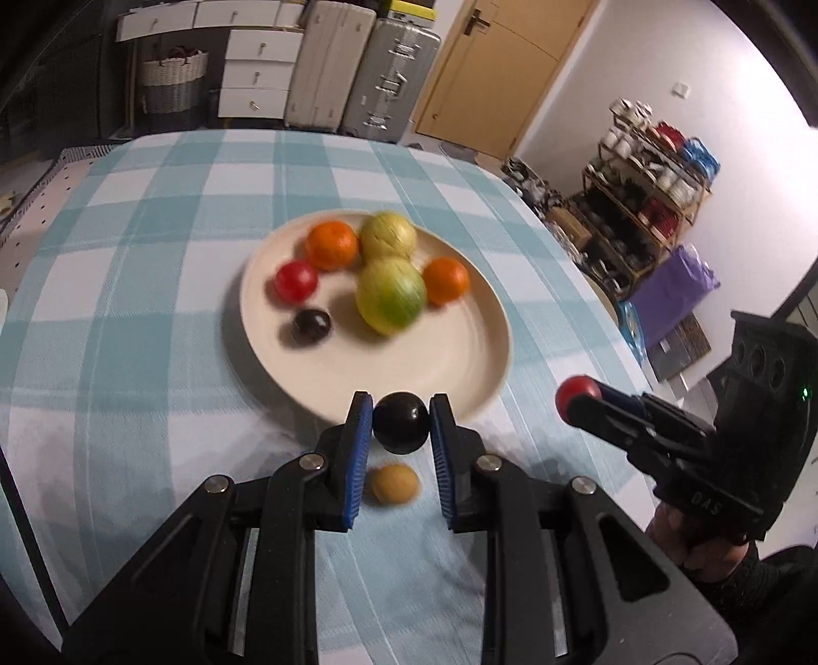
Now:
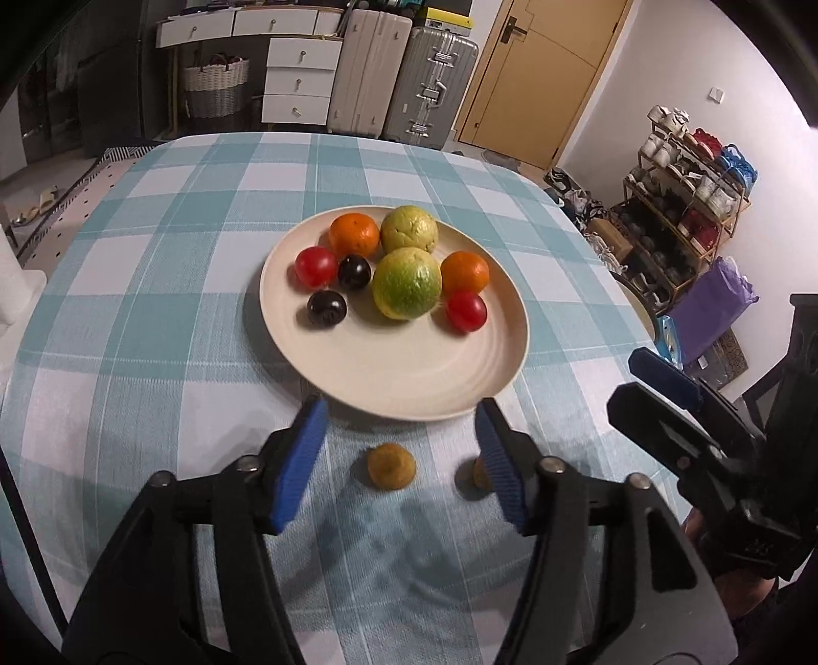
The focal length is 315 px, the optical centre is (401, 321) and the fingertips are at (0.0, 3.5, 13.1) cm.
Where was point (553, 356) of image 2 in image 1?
[532, 357]
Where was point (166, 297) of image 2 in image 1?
[137, 318]
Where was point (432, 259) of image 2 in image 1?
[413, 267]
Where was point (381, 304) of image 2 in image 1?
[367, 317]
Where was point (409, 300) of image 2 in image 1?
[396, 312]
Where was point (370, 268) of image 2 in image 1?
[351, 279]
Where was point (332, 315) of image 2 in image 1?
[317, 332]
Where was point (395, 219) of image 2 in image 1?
[374, 226]
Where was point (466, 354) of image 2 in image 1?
[452, 362]
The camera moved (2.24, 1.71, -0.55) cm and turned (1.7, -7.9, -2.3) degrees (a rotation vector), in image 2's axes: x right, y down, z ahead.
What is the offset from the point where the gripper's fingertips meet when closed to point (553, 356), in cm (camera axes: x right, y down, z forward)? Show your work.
In image 1: (532, 357)
Lens distortion: too large to triangulate
Depth ≈ 29.2 cm
Right of the camera ≈ 15.5 cm
Down from the camera ≈ 3.6 cm
Offset = (right, down, depth) - fingertips = (15.5, 3.6, 29.2) - (0.0, 3.5, 13.1) = (15.5, 0.1, 16.1) cm
Would the fingertips close on that exact spot? no
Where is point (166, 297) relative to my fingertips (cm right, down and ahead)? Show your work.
In image 1: (137, 318)
Lens distortion: too large to triangulate
Depth ≈ 21.5 cm
Right of the camera ≈ -20.2 cm
Down from the camera ≈ -2.0 cm
Offset = (right, down, depth) - fingertips = (-20.2, -2.0, 21.5) - (0.0, 3.5, 13.1) = (-20.2, -5.5, 8.4) cm
Would the fingertips close on that exact spot? no
